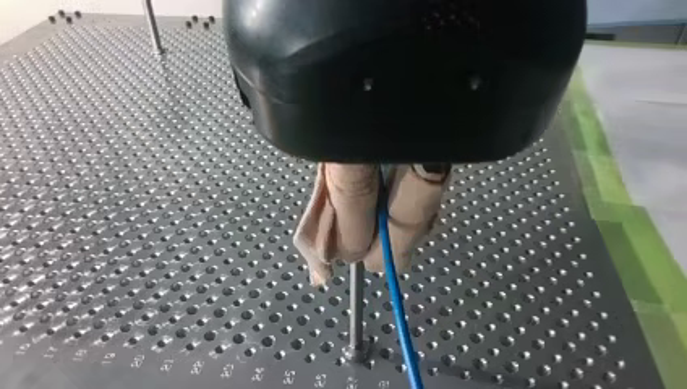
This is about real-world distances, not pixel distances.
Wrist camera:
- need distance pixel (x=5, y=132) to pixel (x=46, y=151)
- About 7.7 cm, straight-line.
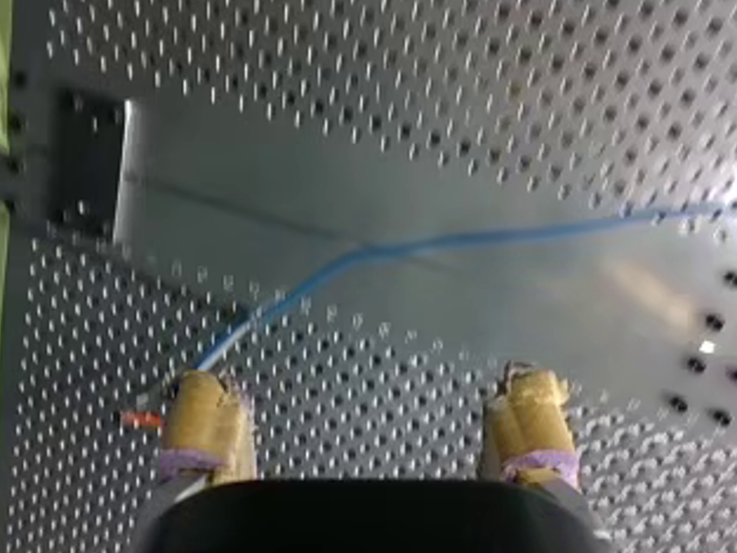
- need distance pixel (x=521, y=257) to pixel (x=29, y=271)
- About 36.8 cm, straight-line.
